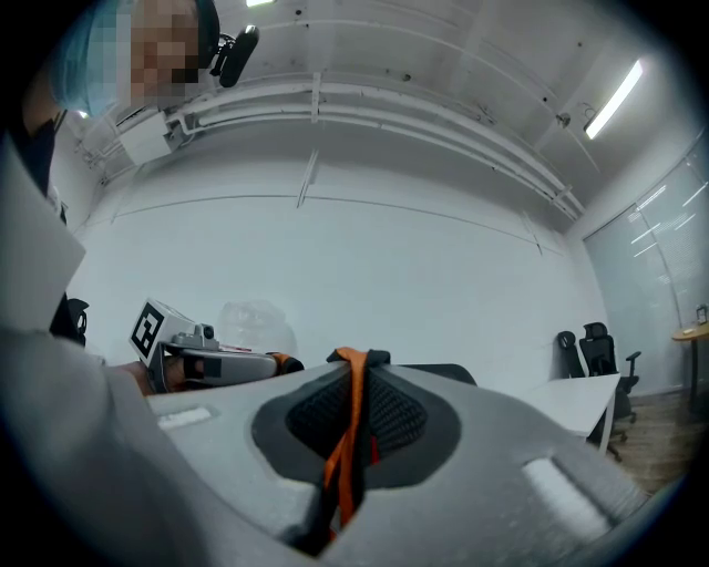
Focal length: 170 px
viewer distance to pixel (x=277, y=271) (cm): 87.6
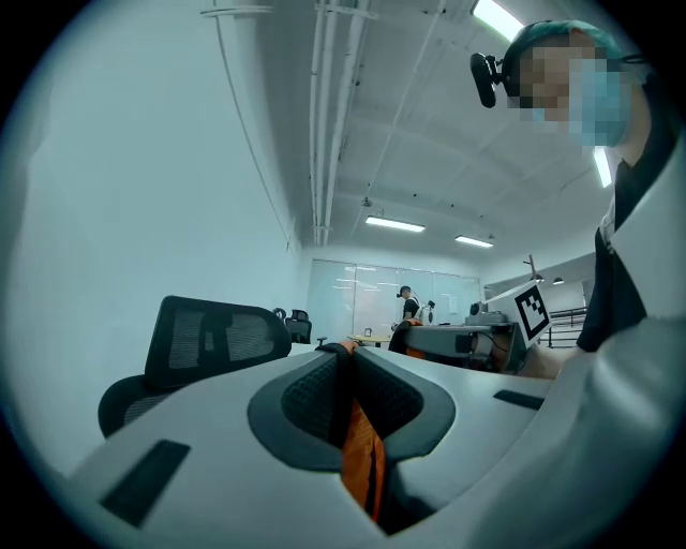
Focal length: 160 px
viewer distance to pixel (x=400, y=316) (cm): 386.4
